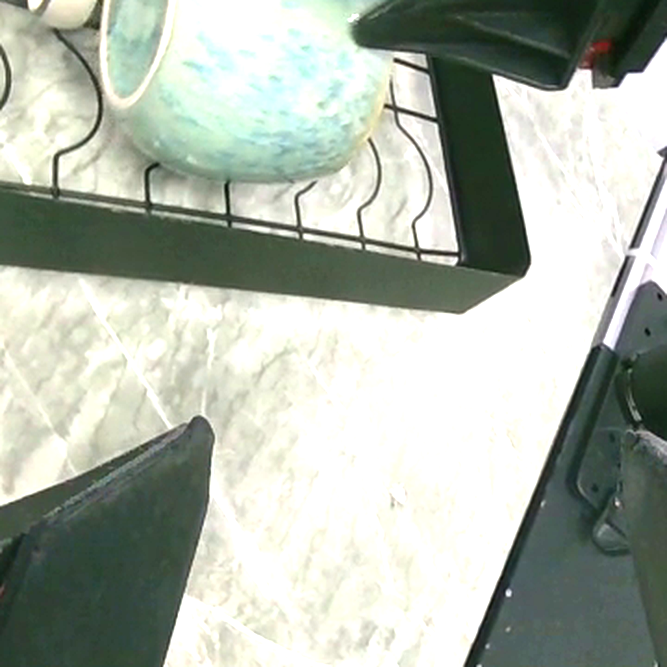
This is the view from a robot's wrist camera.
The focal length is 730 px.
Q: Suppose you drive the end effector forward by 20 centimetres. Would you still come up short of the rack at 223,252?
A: No
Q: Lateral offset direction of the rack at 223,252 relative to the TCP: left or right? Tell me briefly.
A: To grasp the rack at 223,252, the jaws have to slide left.
